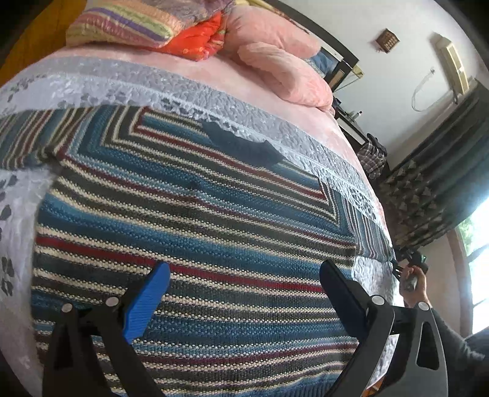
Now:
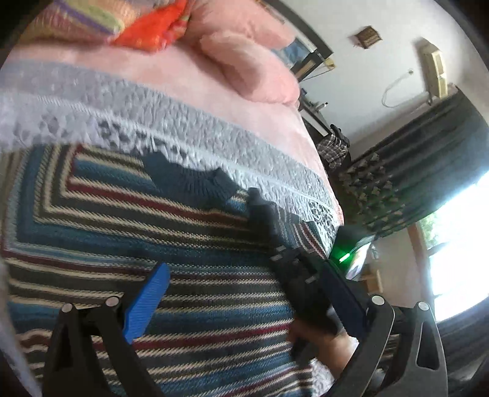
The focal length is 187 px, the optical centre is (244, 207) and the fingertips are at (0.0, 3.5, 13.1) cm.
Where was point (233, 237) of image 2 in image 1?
[281, 192]
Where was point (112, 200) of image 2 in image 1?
[173, 144]
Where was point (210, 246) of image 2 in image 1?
[259, 195]
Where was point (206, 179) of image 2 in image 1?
[255, 146]
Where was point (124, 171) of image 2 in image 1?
[185, 128]
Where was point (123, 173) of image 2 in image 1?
[184, 129]
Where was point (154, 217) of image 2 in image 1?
[209, 162]
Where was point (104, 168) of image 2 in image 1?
[167, 124]
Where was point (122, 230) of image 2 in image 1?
[180, 165]
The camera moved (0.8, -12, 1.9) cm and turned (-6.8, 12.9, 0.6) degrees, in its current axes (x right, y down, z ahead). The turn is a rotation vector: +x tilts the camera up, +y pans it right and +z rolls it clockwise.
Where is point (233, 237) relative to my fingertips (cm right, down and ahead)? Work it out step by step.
Match in image 1: (281, 192)
Lens distortion: small
Without the rotation = (281, 192) rotated by (6.8, -12.9, -0.6) degrees = (238, 170)
Parallax in y = 170 - 237 = -67 px
Pixels from centre = 170 - 207 = -37 px
Depth = (focal length * move down - pixels from centre * move ahead) / parallax = (187 * (-12) - (-37) * 1.9) / (-67) = (-2244 - (-70.3)) / (-67) = -2173.7 / (-67) = 32.4 cm
Right of the camera = (x - centre x) * depth / focal length = (233 - 244) * 32.4 / 187 = -1.9 cm
Down from the camera = (y - centre y) * depth / focal length = (237 - 207) * 32.4 / 187 = 5.2 cm
Offset = (right, down, depth) - fingertips = (-1.9, 5.2, 32.4) - (0.0, 3.5, 13.1) = (-1.9, 1.7, 19.3) cm
Is that point where the fingertips would close? no
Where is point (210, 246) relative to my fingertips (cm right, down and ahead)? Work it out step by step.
Match in image 1: (259, 195)
Lens distortion: small
Without the rotation = (259, 195) rotated by (6.8, -12.9, -0.6) degrees = (216, 172)
Parallax in y = 172 - 246 = -74 px
Pixels from centre = 172 - 207 = -35 px
Depth = (focal length * move down - pixels from centre * move ahead) / parallax = (187 * (-12) - (-35) * 1.9) / (-74) = (-2244 - (-66.5)) / (-74) = -2177.5 / (-74) = 29.4 cm
Right of the camera ~ -5.5 cm
Down from the camera ~ 6.3 cm
Offset = (right, down, depth) - fingertips = (-5.5, 6.3, 29.4) - (0.0, 3.5, 13.1) = (-5.5, 2.8, 16.3) cm
Is that point where the fingertips would close? no
